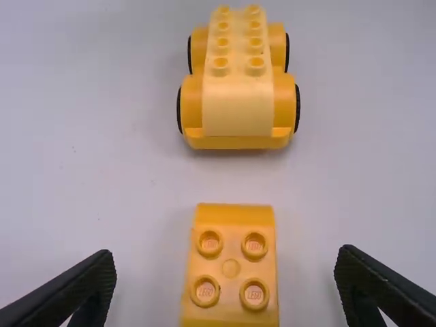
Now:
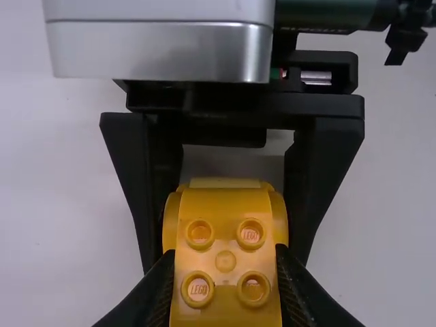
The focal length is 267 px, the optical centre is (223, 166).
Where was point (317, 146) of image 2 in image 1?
out of view
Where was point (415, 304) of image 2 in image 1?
[403, 113]
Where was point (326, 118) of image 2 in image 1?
out of view
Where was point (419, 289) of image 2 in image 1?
[407, 105]
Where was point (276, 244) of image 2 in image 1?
on the gripper
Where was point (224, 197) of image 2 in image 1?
moved
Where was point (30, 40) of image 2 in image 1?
out of view
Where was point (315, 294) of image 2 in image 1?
on the gripper
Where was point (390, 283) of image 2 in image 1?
[384, 103]
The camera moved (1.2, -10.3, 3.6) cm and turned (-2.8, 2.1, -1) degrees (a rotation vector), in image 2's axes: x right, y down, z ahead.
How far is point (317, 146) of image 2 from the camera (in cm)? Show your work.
In image 1: out of view, so can't triangulate
Depth ≈ 9.3 cm
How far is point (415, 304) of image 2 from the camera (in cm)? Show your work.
In image 1: (403, 113)
Lens distortion: small
Corrected for the turn = (403, 113) rotated by (2.8, -2.1, 1) degrees = (392, 104)
Shift in y = 104 − 304 = -200 px
Pixels from centre = 104 − 166 = -62 px
Depth = (focal length × move down − pixels from centre × move ahead) ÷ shift = (267 × (-10.3) − (-62) × 3.6) ÷ (-200) = (-2750.1 − (-223.2)) ÷ (-200) = -2526.9 ÷ (-200) = 12.6 cm
